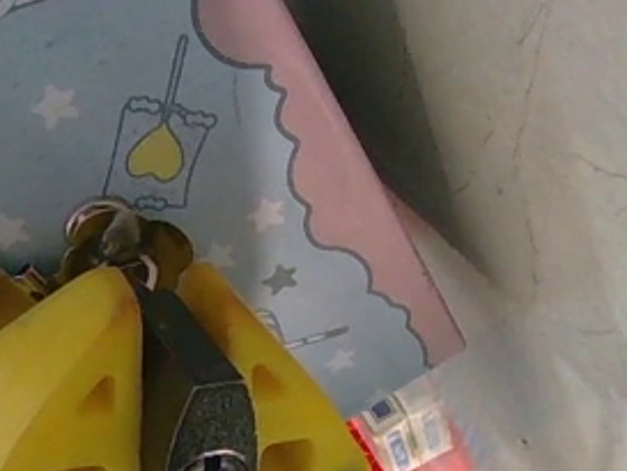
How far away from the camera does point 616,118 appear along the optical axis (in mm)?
116

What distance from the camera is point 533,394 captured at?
0.209 meters

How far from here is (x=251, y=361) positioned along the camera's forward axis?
127 mm

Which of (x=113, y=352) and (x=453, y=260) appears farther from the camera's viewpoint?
(x=453, y=260)

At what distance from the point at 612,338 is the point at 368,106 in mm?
91

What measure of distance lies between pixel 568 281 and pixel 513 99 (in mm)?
35

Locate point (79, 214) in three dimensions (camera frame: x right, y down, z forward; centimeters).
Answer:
(-3.8, -0.3, 14.4)

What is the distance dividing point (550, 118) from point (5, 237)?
0.277 ft

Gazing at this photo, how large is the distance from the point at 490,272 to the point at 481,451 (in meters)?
0.130

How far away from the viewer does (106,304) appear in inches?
4.71

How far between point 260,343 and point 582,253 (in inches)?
2.10

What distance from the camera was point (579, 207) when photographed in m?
0.138

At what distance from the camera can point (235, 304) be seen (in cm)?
13.3

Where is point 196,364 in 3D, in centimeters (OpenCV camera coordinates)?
(-1.5, 1.7, 11.7)

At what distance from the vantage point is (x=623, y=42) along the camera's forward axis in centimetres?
10.6

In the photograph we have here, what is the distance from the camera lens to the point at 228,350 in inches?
5.00

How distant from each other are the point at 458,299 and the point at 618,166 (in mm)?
112

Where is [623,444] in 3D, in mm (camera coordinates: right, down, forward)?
(58, 39, 170)

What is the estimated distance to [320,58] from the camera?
0.239 metres
